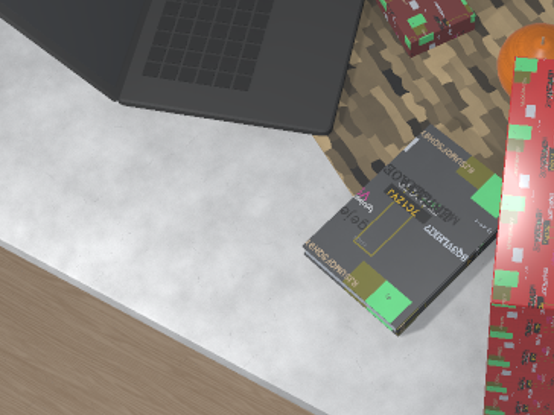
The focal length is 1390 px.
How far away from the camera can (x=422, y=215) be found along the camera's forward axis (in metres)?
1.29

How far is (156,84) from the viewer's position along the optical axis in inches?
54.95

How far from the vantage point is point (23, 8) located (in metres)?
1.31

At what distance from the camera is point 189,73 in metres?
1.40

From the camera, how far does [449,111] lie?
135.9cm

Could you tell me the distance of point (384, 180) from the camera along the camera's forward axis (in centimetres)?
131.3

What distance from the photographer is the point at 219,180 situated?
4.445ft

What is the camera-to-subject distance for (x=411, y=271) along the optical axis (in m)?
1.27

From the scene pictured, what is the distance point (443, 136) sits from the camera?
132.7 centimetres
